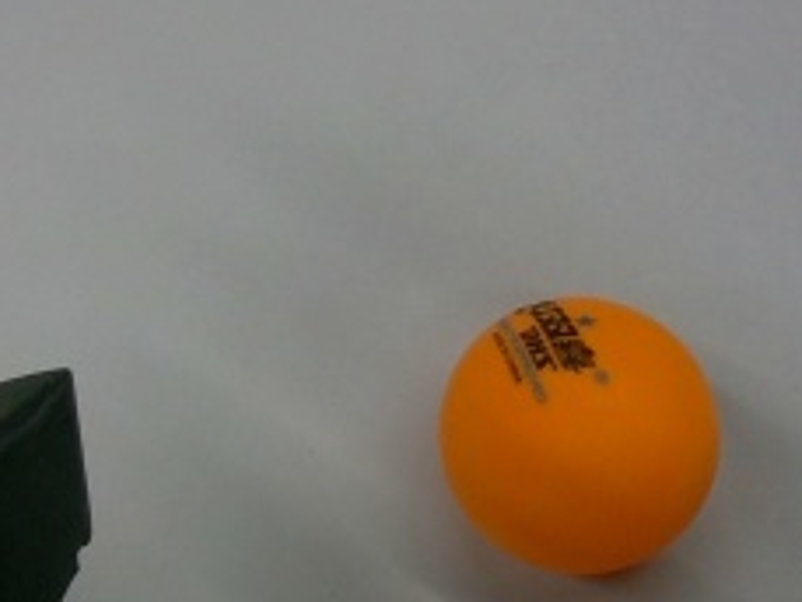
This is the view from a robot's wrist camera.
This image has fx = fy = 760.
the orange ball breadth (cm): 3.8
